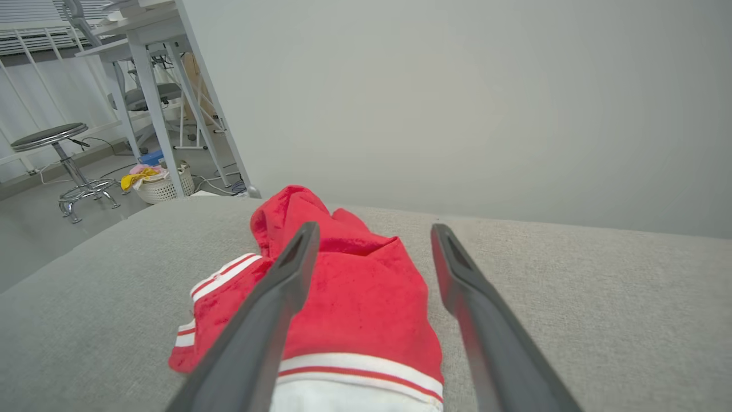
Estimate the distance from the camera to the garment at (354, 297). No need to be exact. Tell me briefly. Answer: Roughly 0.22 m from the viewpoint.
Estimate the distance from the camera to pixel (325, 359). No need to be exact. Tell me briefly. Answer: Roughly 0.18 m from the viewpoint.
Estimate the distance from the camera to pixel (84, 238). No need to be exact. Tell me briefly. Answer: Roughly 1.26 m from the viewpoint.
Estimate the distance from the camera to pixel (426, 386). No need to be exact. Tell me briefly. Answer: Roughly 0.18 m from the viewpoint.
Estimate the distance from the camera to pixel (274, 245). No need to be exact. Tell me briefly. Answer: Roughly 0.34 m from the viewpoint.
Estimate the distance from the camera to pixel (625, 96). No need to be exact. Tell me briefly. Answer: Roughly 0.42 m from the viewpoint.
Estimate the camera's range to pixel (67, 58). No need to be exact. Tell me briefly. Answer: Around 2.18 m.
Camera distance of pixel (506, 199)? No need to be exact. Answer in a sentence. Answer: The camera is 0.58 m from pixel (506, 199).
